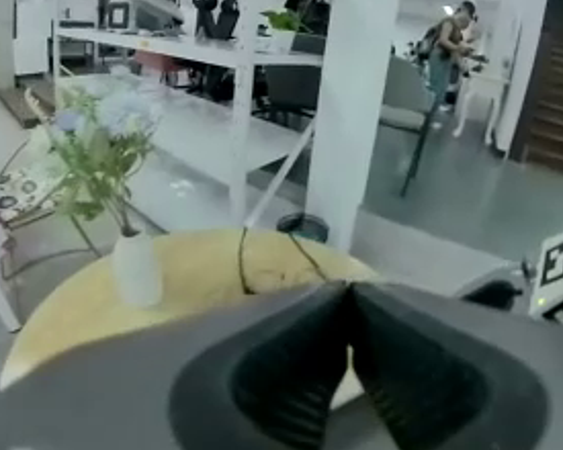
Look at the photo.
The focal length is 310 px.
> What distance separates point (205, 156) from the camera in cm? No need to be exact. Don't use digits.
one hundred twenty-five centimetres
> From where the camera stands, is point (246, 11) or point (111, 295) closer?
point (111, 295)
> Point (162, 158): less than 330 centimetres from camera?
yes
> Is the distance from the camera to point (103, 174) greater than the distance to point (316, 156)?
no
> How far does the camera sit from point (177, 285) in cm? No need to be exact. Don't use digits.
fifty-two centimetres
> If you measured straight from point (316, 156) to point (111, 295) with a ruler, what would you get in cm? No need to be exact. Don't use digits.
one hundred nine centimetres
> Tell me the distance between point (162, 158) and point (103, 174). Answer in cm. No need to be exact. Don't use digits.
one hundred ninety-five centimetres
